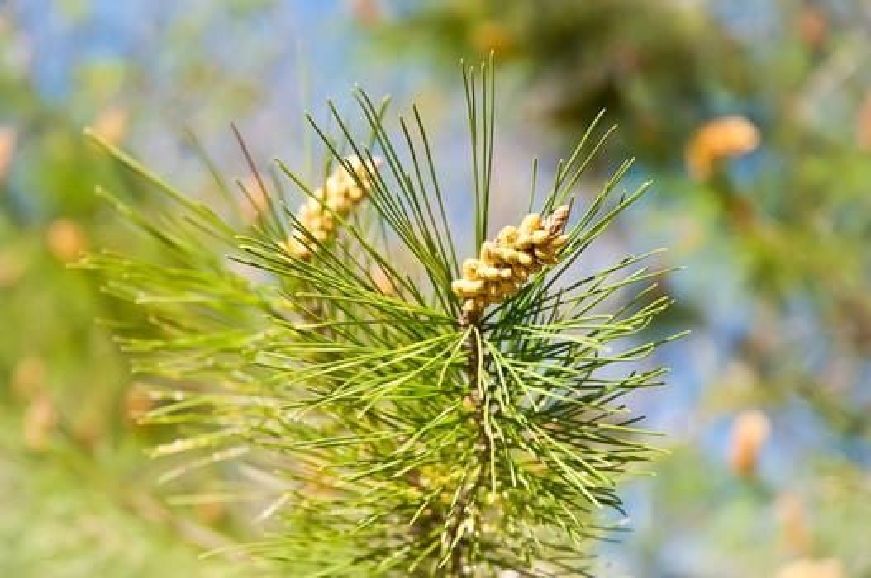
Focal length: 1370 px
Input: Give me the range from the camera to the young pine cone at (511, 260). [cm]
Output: 37.5
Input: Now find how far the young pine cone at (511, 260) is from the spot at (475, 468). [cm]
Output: 7.9
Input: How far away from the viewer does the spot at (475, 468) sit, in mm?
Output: 421
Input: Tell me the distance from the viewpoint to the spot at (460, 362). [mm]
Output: 410
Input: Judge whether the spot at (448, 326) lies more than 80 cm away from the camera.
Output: No
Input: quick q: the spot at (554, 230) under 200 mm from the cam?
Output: No
